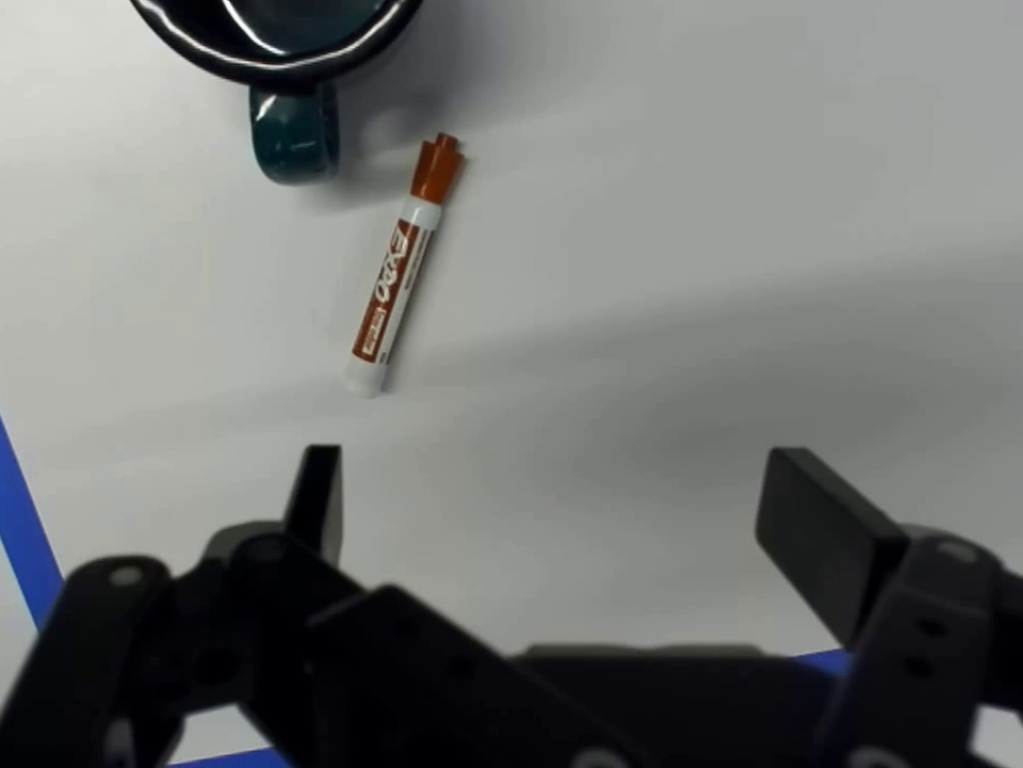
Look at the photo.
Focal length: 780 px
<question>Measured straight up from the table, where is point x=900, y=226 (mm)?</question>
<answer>0 mm</answer>
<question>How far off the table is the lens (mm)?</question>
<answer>362 mm</answer>
